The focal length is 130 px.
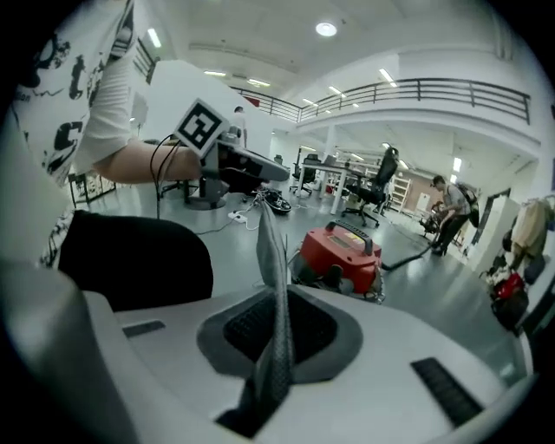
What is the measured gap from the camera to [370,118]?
8.666 ft

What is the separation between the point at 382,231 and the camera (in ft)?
5.837

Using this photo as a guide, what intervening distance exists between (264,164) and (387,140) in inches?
228.47

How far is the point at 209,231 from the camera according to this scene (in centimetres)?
106.0

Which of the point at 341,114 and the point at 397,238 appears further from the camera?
the point at 341,114

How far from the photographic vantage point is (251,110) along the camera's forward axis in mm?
3355

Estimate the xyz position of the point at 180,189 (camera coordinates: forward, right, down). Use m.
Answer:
(1.869, -1.750, -0.525)

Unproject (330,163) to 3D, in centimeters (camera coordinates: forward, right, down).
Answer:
(252.6, 100.4, -119.2)

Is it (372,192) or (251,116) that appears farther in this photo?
(251,116)

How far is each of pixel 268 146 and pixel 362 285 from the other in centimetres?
488.5

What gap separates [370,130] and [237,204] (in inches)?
188.04

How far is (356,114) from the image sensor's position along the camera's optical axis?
2.955 metres

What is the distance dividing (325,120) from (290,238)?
16.670 feet

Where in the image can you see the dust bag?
(276, 295)

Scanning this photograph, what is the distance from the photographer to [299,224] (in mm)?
1528

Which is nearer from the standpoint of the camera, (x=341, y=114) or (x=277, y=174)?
(x=277, y=174)

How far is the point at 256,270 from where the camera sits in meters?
0.781

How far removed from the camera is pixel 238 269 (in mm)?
757
